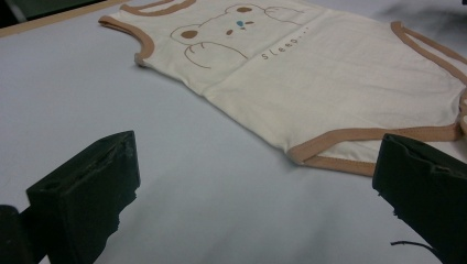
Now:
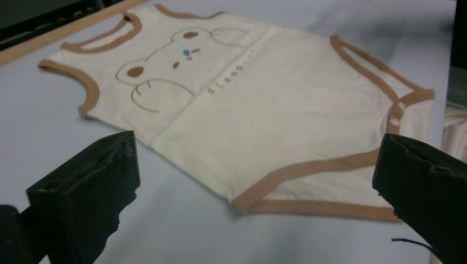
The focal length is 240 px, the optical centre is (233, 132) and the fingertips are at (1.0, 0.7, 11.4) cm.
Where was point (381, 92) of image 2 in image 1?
[451, 76]
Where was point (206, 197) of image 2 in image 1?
[259, 145]
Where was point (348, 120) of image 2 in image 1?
[413, 96]
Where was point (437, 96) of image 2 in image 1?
out of view
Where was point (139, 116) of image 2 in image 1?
[192, 69]
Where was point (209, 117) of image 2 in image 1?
[263, 78]
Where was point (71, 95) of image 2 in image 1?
[127, 46]
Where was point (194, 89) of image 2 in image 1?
[247, 53]
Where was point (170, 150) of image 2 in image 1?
[222, 100]
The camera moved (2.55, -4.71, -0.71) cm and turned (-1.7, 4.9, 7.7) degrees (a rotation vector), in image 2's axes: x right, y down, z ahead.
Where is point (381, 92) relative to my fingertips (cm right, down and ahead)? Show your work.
In image 1: (451, 76)
Lens distortion: small
Corrected for the turn = (451, 76) rotated by (1.7, -4.9, -7.7) degrees = (409, 47)
Parallax in y = 47 - 92 = -45 px
Pixels from centre = 47 - 132 = -85 px
Depth = (focal length · move down - pixels from centre · move ahead) / parallax = (240 · (-4.71) - (-85) · (-0.71)) / (-45) = (-1130.4 - 60.35) / (-45) = -1190.75 / (-45) = 26.5 cm
Right of the camera = (x - centre x) · depth / focal length = (381 - 233) · 26.5 / 240 = 16.3 cm
Down from the camera = (y - centre y) · depth / focal length = (92 - 132) · 26.5 / 240 = -4.4 cm
Offset = (right, down, depth) - fingertips = (16.3, -4.4, 26.5) - (1.0, 0.7, 11.4) = (15.3, -5.1, 15.1) cm
Would the fingertips close on that exact spot? no
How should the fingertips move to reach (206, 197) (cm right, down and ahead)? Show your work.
In image 1: (259, 145)
Lens distortion: small
Corrected for the turn = (259, 145) rotated by (1.7, -4.9, -7.7) degrees = (239, 136)
Parallax in y = 136 - 197 = -61 px
Pixels from centre = 136 - 132 = 4 px
Depth = (focal length · move down - pixels from centre · move ahead) / parallax = (240 · (-4.71) - 4 · (-0.71)) / (-61) = (-1130.4 - (-2.84)) / (-61) = -1127.56 / (-61) = 18.5 cm
Right of the camera = (x - centre x) · depth / focal length = (206 - 233) · 18.5 / 240 = -2.1 cm
Down from the camera = (y - centre y) · depth / focal length = (197 - 132) · 18.5 / 240 = 5.0 cm
Offset = (right, down, depth) - fingertips = (-2.1, 5.0, 18.5) - (1.0, 0.7, 11.4) = (-3.1, 4.3, 7.1) cm
Would the fingertips close on that exact spot? no
